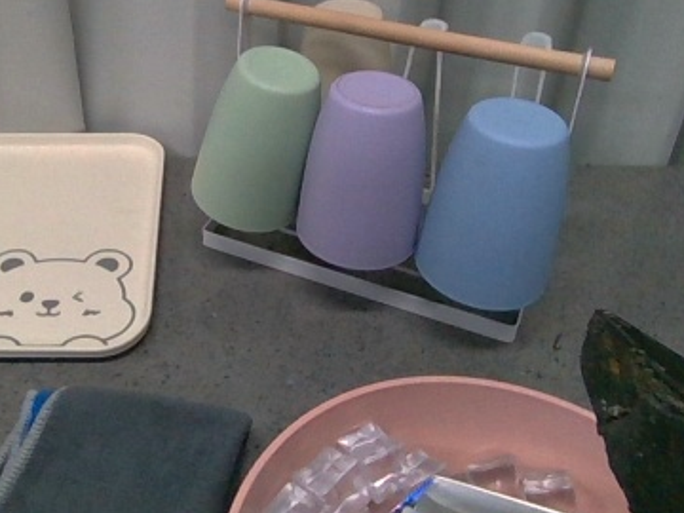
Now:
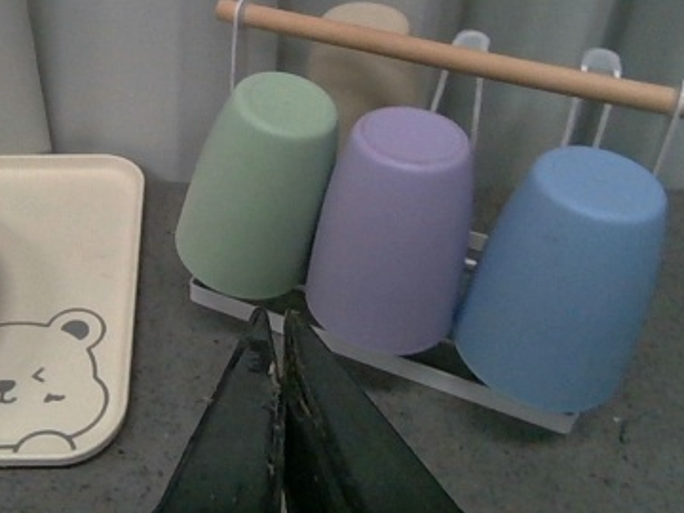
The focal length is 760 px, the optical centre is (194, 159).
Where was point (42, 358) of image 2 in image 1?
[81, 284]
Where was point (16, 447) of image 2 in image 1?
[61, 345]
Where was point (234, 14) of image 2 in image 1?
[239, 5]
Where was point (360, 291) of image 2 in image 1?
[337, 215]
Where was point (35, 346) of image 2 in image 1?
[74, 276]
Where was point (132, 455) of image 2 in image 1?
[154, 353]
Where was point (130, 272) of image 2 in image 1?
[152, 223]
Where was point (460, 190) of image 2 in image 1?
[413, 131]
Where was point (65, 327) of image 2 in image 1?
[99, 263]
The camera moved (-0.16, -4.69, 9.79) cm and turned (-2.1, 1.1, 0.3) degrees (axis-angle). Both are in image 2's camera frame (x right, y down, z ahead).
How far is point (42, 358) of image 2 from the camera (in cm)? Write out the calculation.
Same point in image 1: (81, 284)
Lens distortion: small
Without the rotation = (81, 284) rotated by (2.1, -1.1, -0.3) degrees = (67, 257)
Disparity in y = 257 − 358 = -101 px
Pixels from centre = 257 − 159 = 98 px
Depth = (focal length × move down − pixels from centre × move ahead) ÷ disparity = (760 × (-4.69) − 98 × 9.79) ÷ (-101) = (-3564.4 − 959.42) ÷ (-101) = -4523.82 ÷ (-101) = 44.8 cm
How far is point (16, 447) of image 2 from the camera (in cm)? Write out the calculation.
Same point in image 1: (61, 345)
Lens distortion: small
Without the rotation = (61, 345) rotated by (2.1, -1.1, -0.3) degrees = (48, 317)
Disparity in y = 317 − 447 = -130 px
Pixels from centre = 317 − 159 = 158 px
Depth = (focal length × move down − pixels from centre × move ahead) ÷ disparity = (760 × (-4.69) − 158 × 9.79) ÷ (-130) = (-3564.4 − 1546.82) ÷ (-130) = -5111.22 ÷ (-130) = 39.3 cm
